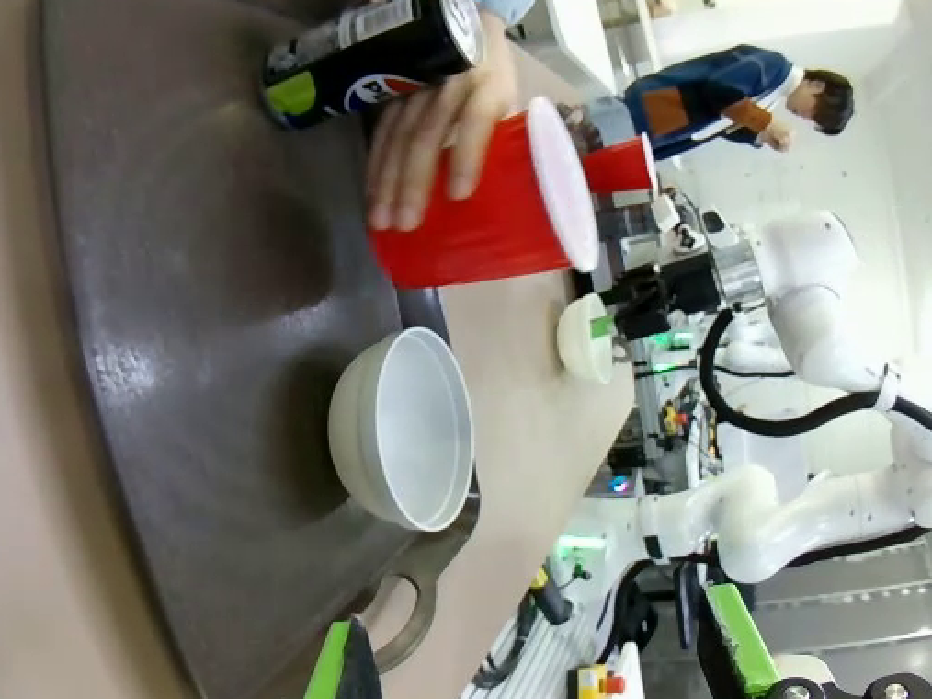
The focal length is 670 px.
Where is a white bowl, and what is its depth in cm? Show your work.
Location: (585, 354)
Opposite edges: (580, 299), (588, 381)
Size in the image = √((588 − 580)² + (381 − 299)²) = 82 px
Real size ≈ 9.9 cm
Depth = focal length × real size / size in the image = 670 × 9.9 / 82 = 80.9 cm
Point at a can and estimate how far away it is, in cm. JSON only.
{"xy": [388, 50], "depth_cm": 29.5}
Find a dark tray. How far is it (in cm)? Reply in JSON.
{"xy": [228, 286], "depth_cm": 29.4}
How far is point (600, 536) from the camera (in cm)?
112.5
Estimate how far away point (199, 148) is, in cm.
27.9
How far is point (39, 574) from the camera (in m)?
0.183
